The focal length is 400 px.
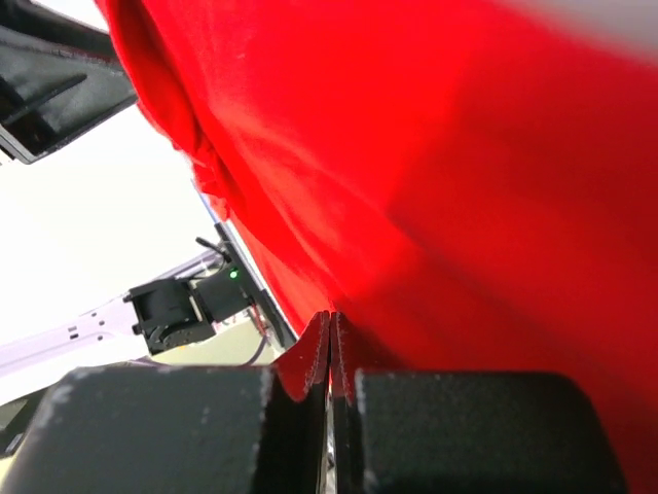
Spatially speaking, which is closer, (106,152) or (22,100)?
(22,100)

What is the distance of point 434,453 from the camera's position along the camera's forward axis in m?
0.034

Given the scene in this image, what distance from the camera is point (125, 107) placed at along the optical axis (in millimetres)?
238

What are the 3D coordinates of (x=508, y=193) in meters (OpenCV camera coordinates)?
(0.033, -0.012, 0.072)

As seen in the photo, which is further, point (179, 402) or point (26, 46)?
point (26, 46)

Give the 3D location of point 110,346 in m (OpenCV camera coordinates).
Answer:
(-0.261, 0.106, 0.462)

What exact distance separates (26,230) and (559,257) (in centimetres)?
80.8

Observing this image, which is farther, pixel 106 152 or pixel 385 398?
pixel 106 152

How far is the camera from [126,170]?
2.238 ft

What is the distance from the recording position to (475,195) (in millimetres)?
78

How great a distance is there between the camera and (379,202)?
100 millimetres

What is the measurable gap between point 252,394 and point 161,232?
0.848m

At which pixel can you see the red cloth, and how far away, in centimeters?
(463, 185), 7.9 centimeters

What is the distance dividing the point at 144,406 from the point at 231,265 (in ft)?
1.723

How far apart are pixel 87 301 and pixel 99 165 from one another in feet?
1.055

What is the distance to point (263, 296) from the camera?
1.656ft

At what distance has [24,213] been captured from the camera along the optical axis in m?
0.635

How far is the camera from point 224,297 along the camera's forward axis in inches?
20.93
